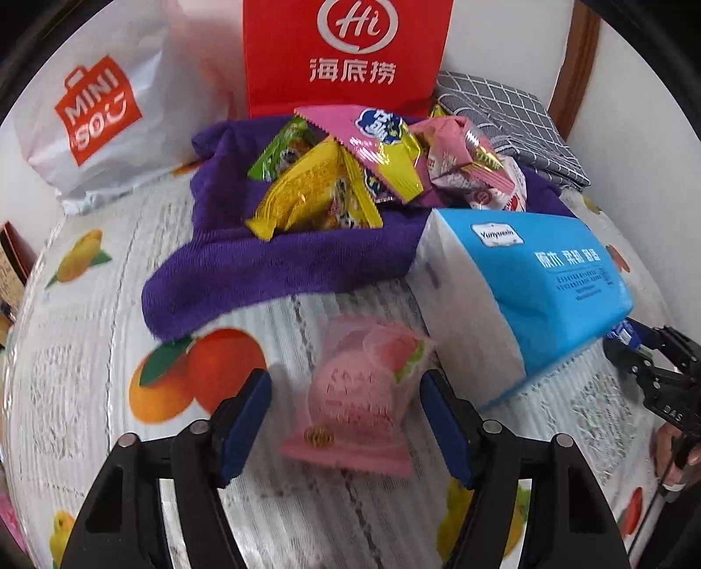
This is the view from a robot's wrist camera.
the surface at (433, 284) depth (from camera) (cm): 13.0
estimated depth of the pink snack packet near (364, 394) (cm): 10.3
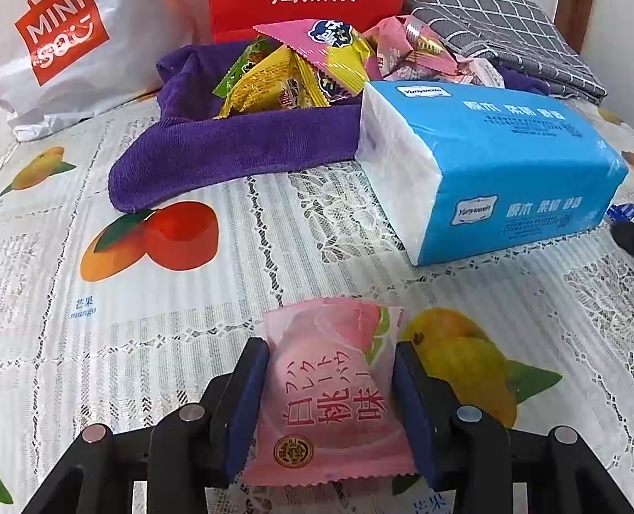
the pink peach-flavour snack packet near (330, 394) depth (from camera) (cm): 9.4
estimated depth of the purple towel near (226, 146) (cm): 18.0
